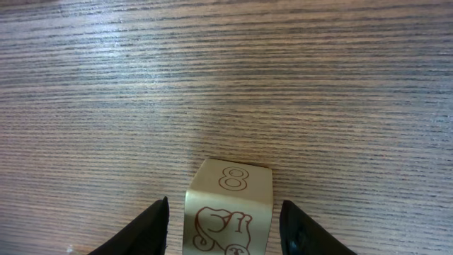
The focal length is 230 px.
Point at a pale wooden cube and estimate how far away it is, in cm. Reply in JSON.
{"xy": [228, 212], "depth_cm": 7.6}
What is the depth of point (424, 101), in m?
0.085
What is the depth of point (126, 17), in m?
0.096
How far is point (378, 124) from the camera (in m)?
0.090
